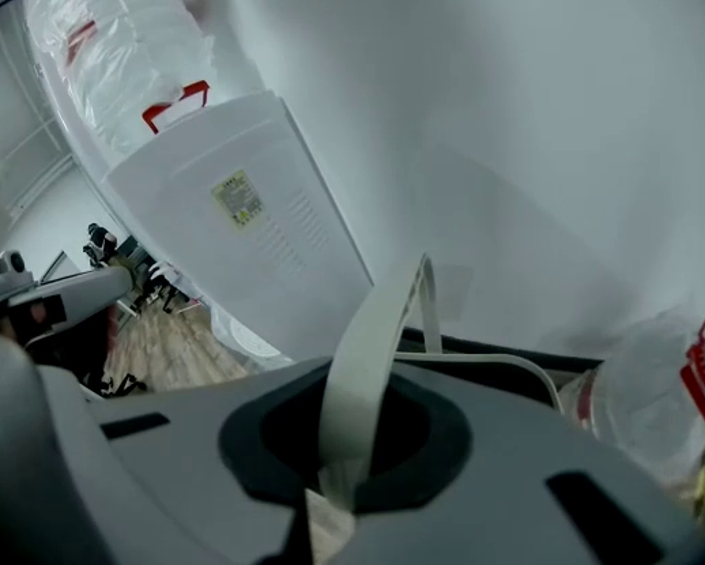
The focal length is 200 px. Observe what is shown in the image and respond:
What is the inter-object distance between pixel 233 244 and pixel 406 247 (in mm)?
292

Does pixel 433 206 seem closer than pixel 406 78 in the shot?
No

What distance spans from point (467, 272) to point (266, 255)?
13.77 inches

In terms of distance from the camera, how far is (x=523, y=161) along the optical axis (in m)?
0.167

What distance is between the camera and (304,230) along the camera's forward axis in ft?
1.139

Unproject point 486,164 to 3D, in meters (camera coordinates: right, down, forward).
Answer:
(0.162, -0.140, 0.194)

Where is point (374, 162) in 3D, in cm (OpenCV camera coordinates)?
(3.2, -17.6, 27.0)

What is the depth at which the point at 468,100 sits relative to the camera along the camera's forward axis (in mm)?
149

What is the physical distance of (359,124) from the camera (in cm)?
23.2

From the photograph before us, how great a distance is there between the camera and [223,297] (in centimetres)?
26.1

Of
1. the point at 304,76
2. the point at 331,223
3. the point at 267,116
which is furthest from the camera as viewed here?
the point at 331,223

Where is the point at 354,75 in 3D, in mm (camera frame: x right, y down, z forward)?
(-1, -252, 179)

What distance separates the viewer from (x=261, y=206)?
0.906 feet

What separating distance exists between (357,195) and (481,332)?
1.500ft

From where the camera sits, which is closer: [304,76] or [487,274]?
[304,76]

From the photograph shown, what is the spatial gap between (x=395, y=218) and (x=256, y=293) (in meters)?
0.257

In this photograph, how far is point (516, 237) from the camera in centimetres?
24.4

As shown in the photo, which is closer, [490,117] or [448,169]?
[490,117]

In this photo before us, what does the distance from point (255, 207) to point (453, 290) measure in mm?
401

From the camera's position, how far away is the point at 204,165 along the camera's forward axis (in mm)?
199

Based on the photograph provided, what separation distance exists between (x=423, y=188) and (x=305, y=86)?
0.753 feet

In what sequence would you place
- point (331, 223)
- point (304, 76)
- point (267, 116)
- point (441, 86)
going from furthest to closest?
point (331, 223)
point (267, 116)
point (304, 76)
point (441, 86)

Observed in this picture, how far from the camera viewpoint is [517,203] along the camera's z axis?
0.208 metres
